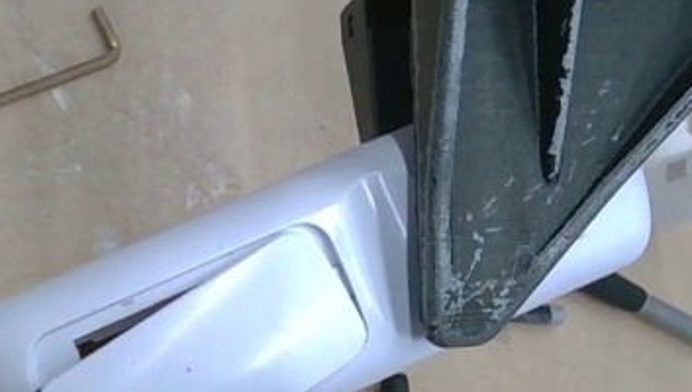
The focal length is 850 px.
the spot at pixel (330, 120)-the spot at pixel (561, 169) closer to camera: The spot at pixel (561, 169)
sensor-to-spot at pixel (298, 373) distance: 6.2 in
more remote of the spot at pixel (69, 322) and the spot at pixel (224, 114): The spot at pixel (224, 114)
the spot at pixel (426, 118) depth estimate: 6.2 in
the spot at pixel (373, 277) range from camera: 6.4 in
